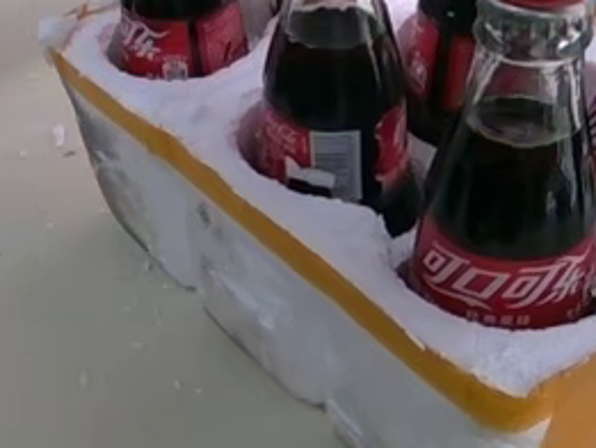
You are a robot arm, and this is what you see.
Question: Depth to point column 533, row 446, please.
[A] 26 centimetres
[B] 12 centimetres
Answer: A

Question: Kindly provide the distance between point column 592, row 446 and point column 174, row 289.
[A] 52 centimetres
[B] 31 centimetres
[C] 11 centimetres
[D] 19 centimetres
Answer: D

Question: From the camera, how far is point column 592, row 446?
[A] 30 centimetres
[B] 7 centimetres
[C] 15 centimetres
[D] 4 centimetres
Answer: A

Question: Of point column 453, row 266 and point column 229, row 168, which one is farther from the camera?
[A] point column 229, row 168
[B] point column 453, row 266
Answer: A

Question: At what distance from the camera does point column 174, row 289 appear?
[A] 40 centimetres
[B] 4 centimetres
[C] 19 centimetres
[D] 8 centimetres
Answer: A

